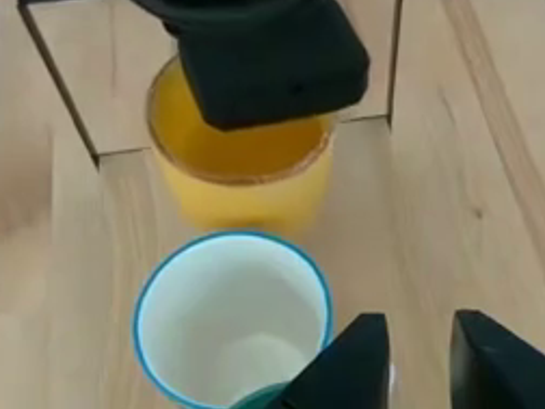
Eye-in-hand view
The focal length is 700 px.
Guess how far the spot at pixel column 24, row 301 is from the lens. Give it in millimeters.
about 486 mm
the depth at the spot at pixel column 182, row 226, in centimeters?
about 45.7 cm
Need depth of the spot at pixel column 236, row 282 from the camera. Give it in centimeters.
about 33.5 cm
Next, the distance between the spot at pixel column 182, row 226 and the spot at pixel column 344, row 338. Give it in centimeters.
about 37.2 cm
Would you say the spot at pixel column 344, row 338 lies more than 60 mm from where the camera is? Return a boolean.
true
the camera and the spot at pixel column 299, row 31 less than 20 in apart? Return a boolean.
true
